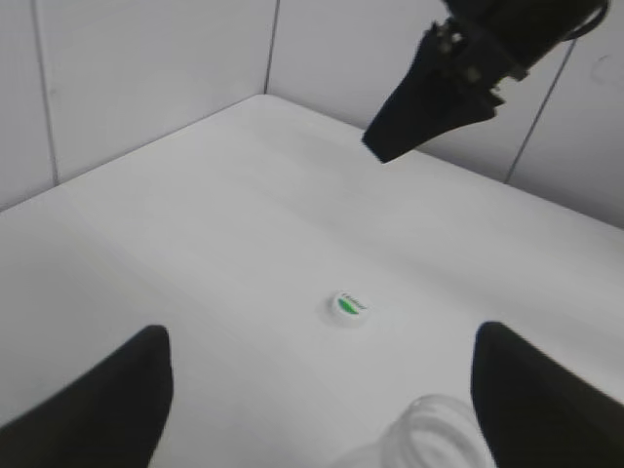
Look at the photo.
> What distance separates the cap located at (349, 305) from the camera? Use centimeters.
Its depth is about 42.5 cm.
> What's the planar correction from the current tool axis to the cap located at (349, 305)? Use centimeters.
You'd move 2.9 cm to the right and 14.9 cm down.
